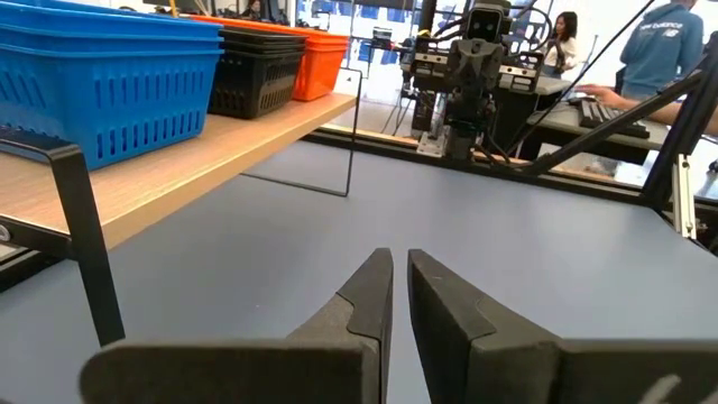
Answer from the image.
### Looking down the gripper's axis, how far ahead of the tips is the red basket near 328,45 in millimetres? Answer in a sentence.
That'd be 328 millimeters.

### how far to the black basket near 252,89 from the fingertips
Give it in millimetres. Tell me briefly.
About 235 millimeters straight-line.

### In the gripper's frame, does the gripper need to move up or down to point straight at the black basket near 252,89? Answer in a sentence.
The gripper should go up.

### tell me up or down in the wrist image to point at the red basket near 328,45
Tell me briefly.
Up in the wrist-cam view.

